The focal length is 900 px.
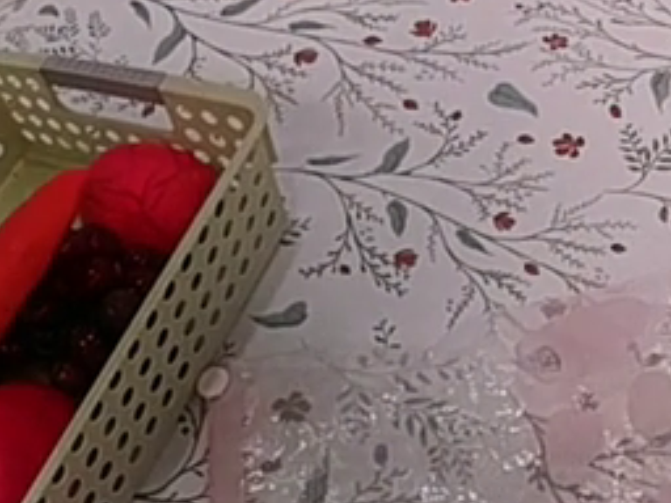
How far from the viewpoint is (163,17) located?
0.592 meters

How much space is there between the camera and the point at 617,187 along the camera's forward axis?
44.2 cm

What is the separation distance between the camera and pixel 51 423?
34.3cm

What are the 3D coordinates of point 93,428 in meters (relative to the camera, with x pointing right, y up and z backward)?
(-0.094, -0.069, -0.336)

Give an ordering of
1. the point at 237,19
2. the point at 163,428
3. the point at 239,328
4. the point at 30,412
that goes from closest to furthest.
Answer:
the point at 30,412, the point at 163,428, the point at 239,328, the point at 237,19

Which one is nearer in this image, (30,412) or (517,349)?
(30,412)

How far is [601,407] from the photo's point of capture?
1.234 ft

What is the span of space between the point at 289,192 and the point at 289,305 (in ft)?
0.235

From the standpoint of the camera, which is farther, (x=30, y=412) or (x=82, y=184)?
(x=82, y=184)

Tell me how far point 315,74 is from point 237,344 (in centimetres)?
18.4

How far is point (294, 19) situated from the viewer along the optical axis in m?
0.562

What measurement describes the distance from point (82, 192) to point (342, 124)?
174 millimetres

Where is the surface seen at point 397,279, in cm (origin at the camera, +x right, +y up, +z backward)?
(3.0, -1.3, -43.4)

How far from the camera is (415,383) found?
39.9cm

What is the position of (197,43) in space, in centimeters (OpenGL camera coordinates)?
(-8.7, 13.6, -56.9)

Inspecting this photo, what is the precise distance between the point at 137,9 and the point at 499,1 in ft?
0.819

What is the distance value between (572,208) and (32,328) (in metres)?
0.268

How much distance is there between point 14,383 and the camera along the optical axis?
0.353m

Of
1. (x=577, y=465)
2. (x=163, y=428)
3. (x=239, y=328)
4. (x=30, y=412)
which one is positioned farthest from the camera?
(x=239, y=328)

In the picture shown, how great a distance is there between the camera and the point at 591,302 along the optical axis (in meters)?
0.407

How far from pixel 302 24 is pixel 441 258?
0.204 m

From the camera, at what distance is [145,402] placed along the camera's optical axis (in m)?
0.372
